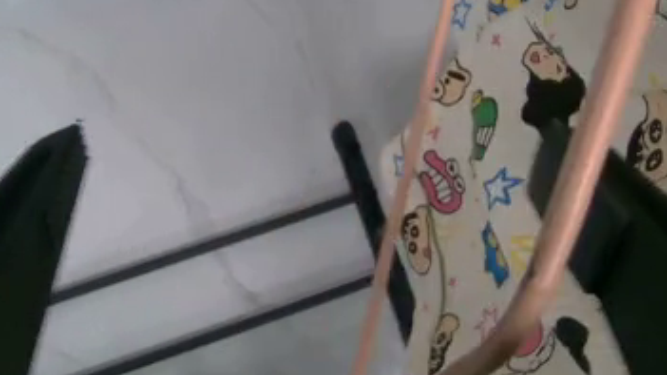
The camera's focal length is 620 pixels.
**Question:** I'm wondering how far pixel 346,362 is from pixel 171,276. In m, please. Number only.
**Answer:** 0.321

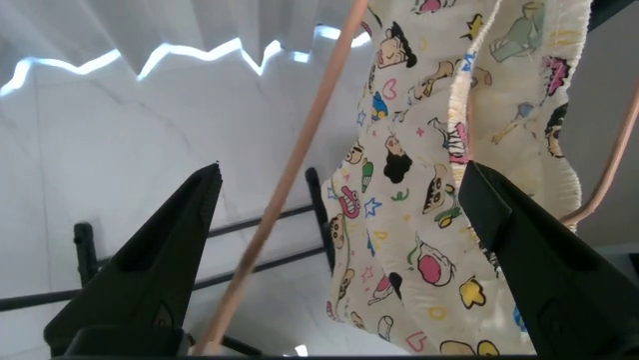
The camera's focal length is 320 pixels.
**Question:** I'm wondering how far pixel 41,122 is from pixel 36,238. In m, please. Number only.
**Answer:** 0.360

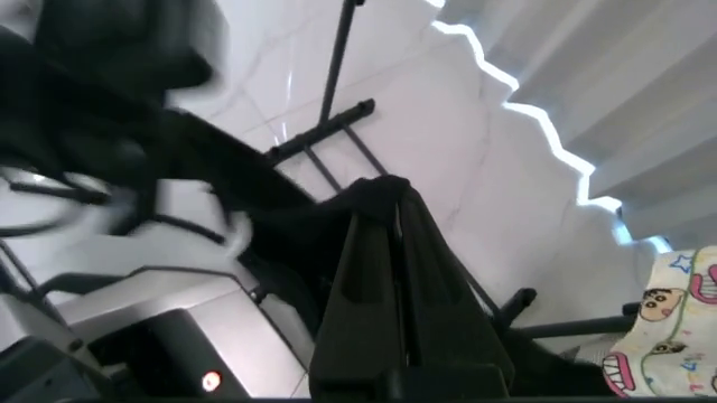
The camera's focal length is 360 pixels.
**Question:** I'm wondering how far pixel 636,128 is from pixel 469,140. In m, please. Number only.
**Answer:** 0.467

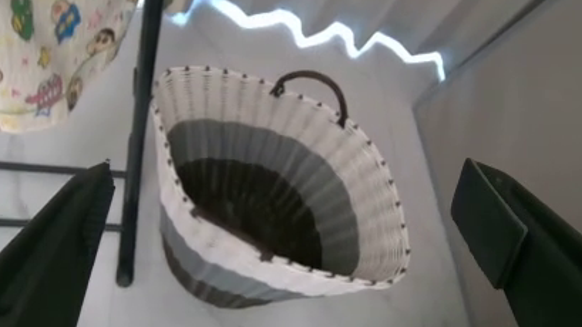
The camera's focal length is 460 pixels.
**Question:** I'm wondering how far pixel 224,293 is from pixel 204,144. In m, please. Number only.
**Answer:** 0.326

